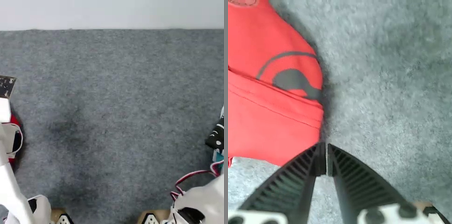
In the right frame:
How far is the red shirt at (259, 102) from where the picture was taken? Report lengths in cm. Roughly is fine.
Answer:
About 20 centimeters.
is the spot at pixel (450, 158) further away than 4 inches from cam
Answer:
Yes.
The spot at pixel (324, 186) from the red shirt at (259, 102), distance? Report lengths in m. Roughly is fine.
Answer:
About 0.13 meters.
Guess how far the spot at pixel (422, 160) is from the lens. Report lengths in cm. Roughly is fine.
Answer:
About 24 centimeters.
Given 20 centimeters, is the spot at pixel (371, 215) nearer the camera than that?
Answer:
Yes.
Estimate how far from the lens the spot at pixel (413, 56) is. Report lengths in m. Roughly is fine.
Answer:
About 0.23 meters.
